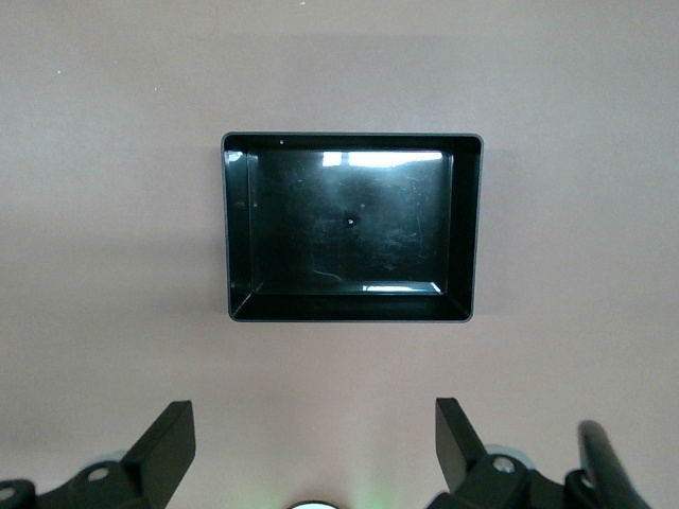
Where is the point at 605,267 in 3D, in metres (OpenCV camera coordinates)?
(0.405, 0.018, 0.626)

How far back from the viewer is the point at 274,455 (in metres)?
0.691

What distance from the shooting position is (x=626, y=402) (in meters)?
0.665

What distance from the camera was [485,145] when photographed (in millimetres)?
598

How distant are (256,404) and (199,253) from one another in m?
0.263

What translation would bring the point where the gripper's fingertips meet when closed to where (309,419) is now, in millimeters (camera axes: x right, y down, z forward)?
(-44, 211, 515)

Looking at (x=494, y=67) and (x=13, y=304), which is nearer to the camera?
(x=494, y=67)

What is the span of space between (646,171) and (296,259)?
53.6 centimetres

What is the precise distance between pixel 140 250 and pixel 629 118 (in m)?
0.751

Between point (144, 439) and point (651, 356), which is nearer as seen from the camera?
point (144, 439)

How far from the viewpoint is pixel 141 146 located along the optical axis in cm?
60.2

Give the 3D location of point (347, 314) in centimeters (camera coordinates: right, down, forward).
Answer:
(0.7, 7.8, 55.3)

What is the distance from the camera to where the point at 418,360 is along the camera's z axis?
65.8 cm

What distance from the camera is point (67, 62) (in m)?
0.581

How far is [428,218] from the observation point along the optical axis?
618 mm

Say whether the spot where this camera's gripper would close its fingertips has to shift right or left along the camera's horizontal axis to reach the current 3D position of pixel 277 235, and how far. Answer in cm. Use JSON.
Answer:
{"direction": "left", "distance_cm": 8.7}

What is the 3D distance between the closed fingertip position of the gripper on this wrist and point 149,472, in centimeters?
6.6

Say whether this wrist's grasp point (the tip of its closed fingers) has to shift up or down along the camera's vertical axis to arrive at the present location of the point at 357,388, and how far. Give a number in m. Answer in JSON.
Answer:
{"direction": "down", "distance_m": 0.156}

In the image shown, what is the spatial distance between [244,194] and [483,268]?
37.6 centimetres

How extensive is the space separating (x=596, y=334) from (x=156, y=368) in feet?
2.325

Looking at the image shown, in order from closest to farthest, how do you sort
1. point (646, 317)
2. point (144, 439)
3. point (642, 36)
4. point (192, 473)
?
point (144, 439), point (642, 36), point (646, 317), point (192, 473)

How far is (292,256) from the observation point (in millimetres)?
630

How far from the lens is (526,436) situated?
0.678 m

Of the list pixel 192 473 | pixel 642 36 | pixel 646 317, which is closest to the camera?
pixel 642 36

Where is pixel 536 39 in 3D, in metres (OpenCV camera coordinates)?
(0.272, -0.303, 0.569)

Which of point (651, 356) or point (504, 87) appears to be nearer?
point (504, 87)

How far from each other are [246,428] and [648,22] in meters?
0.853
